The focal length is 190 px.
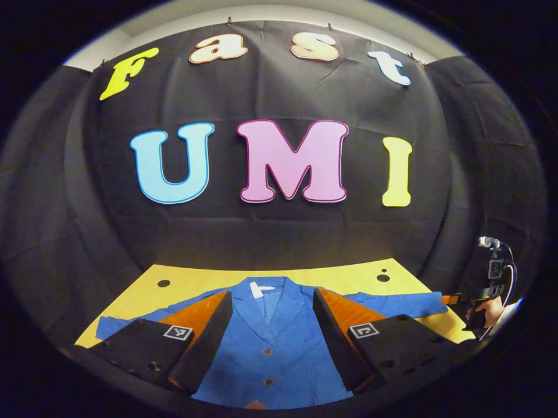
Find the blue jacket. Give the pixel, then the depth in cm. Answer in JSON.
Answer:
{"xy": [270, 342], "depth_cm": 35.4}

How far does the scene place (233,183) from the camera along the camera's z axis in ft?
2.00

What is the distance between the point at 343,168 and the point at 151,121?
74.3cm

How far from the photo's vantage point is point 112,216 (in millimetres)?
627

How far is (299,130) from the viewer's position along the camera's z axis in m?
0.55

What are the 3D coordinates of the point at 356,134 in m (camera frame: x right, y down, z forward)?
(0.265, -0.288, 0.552)

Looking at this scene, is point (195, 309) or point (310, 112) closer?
point (195, 309)

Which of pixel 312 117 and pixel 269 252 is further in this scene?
pixel 269 252

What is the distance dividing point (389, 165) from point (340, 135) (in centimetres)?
22.1

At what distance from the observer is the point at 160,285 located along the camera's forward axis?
1.869 ft

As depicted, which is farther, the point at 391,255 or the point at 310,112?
the point at 391,255

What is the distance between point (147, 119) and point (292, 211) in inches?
27.65

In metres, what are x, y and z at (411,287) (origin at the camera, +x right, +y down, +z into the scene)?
(0.533, 0.345, 0.539)

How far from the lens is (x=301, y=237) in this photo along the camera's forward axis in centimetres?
67.9

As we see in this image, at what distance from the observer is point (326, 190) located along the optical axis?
0.61m

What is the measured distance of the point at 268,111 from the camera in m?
0.53

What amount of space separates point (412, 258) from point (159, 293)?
1142 millimetres

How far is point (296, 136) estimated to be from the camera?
55.8cm
